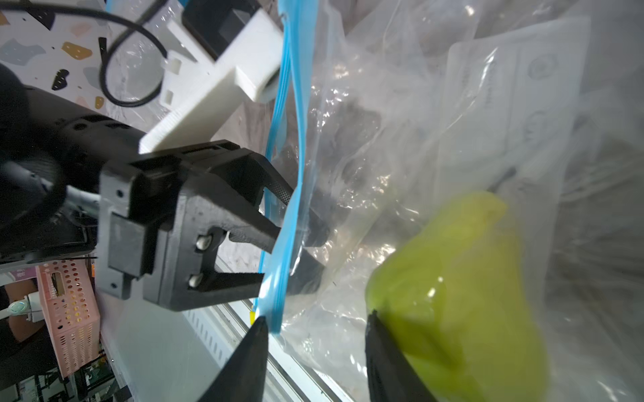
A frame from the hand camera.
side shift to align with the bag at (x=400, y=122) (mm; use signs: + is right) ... 50
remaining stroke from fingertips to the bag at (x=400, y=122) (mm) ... 83
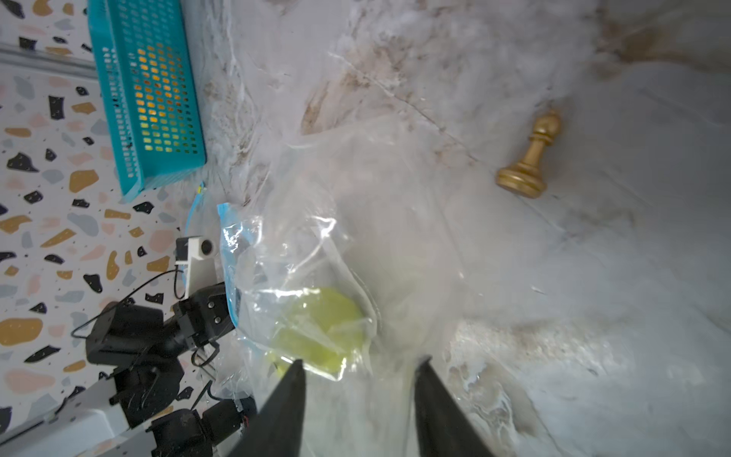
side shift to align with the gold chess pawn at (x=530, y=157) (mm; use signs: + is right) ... 89
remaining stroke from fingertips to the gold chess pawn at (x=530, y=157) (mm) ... 75
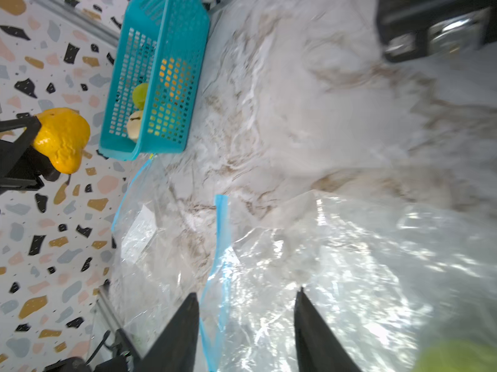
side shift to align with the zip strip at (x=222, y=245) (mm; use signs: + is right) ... -41
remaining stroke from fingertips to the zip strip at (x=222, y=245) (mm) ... 195
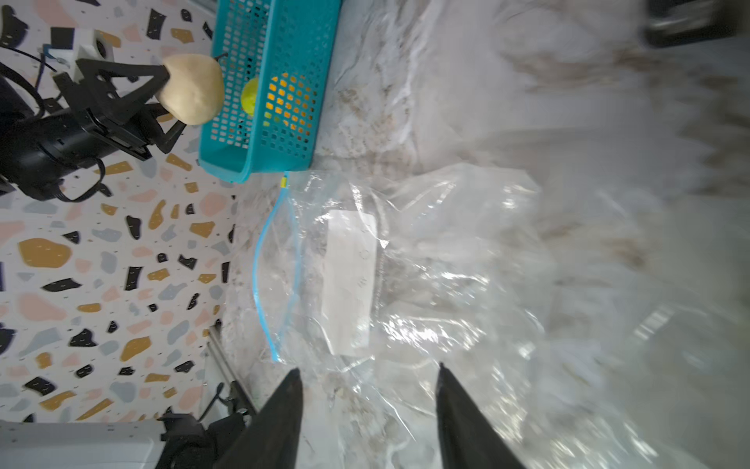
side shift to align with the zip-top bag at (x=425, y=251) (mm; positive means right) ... 53
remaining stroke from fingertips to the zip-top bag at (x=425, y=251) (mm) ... 161
